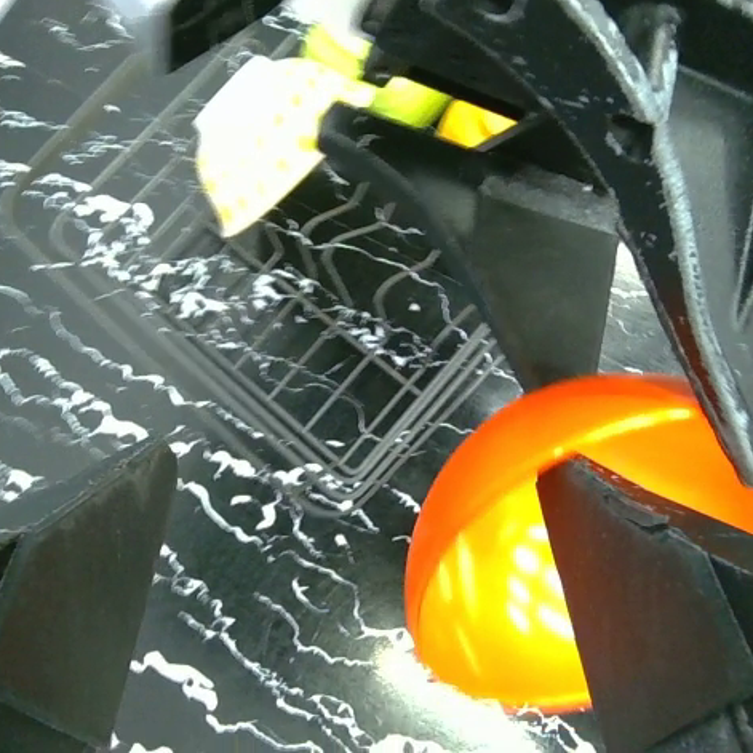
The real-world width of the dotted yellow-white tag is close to 93 mm.
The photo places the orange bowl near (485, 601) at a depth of 171 mm.
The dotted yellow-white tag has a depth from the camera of 315 mm.
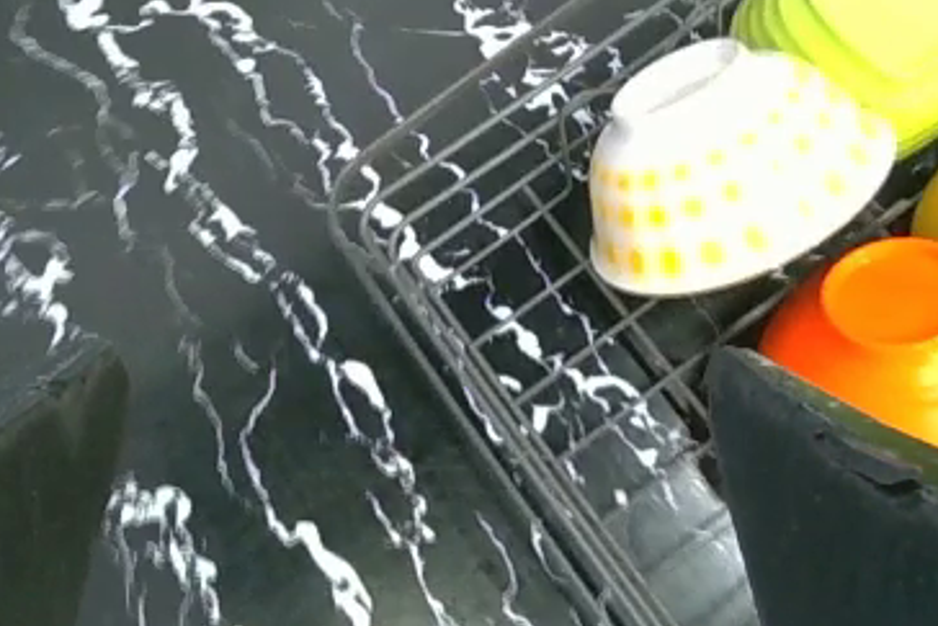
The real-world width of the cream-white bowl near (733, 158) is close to 105 mm.
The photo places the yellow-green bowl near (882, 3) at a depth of 402 mm.
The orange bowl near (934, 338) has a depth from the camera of 310 mm.
